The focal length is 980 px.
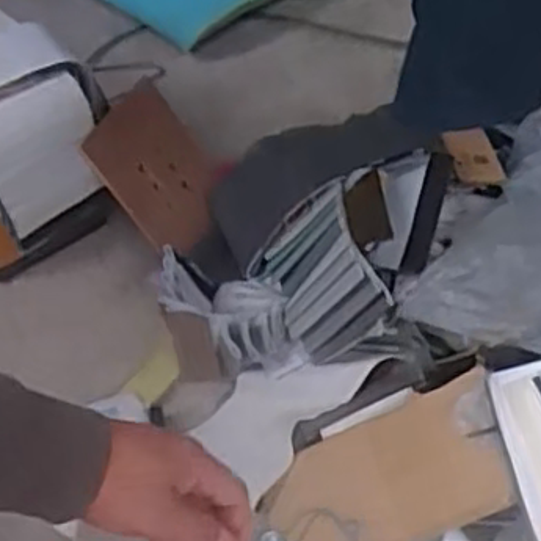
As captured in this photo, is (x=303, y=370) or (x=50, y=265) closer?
(x=303, y=370)

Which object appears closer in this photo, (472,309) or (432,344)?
(472,309)

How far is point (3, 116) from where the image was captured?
1.520 meters

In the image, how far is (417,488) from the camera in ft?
4.505

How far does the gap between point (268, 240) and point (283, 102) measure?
47.1 cm

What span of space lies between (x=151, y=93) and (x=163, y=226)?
22.6 centimetres

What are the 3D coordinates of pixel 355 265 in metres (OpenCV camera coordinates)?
(0.127, -0.007, 1.457)

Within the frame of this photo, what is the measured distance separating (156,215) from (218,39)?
577 mm

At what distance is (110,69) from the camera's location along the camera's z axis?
2.058 m

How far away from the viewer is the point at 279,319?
1.539m

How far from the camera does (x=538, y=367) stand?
1309 millimetres

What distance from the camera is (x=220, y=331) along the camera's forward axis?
154.1 cm

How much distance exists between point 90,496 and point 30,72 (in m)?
1.079

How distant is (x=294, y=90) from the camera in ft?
6.479

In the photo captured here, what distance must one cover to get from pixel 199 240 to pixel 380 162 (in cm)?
35.8

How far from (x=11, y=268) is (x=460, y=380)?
825 mm

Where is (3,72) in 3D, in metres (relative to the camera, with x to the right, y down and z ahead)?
(-0.400, -0.297, 1.502)

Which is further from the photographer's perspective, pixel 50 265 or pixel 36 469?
pixel 50 265

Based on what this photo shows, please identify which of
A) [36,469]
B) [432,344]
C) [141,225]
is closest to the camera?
[36,469]

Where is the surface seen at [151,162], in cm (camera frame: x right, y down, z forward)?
(-20.1, -18.2, 166.9)

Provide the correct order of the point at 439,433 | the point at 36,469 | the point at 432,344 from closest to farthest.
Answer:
the point at 36,469 → the point at 439,433 → the point at 432,344

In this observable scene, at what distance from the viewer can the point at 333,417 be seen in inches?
57.80

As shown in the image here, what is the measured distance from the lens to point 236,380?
1585 mm
